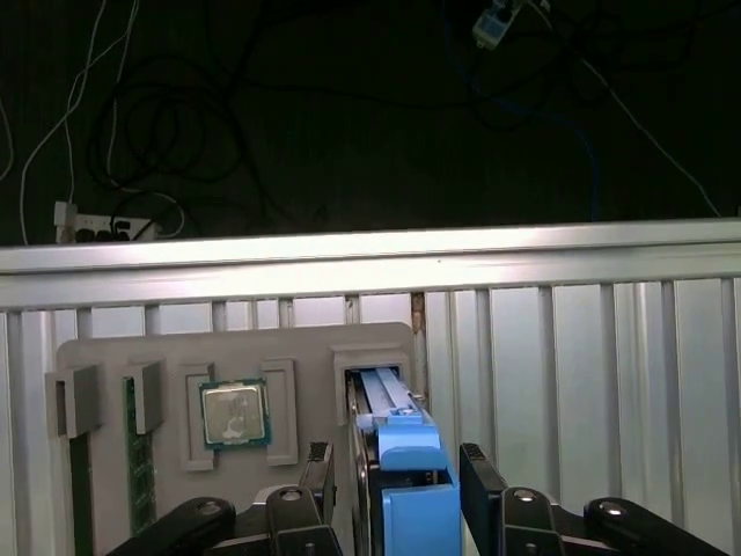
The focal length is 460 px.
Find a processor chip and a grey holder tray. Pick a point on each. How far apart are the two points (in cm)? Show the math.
Processor chip: at (234, 414), depth ≈ 25.3 cm
Grey holder tray: at (162, 359), depth ≈ 26.1 cm
Gap in the image plane ≈ 5.2 cm
Depth gap = 26.1 - 25.3 = 0.8 cm
Straight-line distance = sqrt(gap in the image plane^2 + depth gap^2) = sqrt(5.2^2 + 0.8^2) = 5.3 cm
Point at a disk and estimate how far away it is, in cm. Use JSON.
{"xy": [405, 447], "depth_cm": 12.5}
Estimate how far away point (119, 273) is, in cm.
27.0
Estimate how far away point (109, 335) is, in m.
0.267
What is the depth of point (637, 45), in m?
1.130
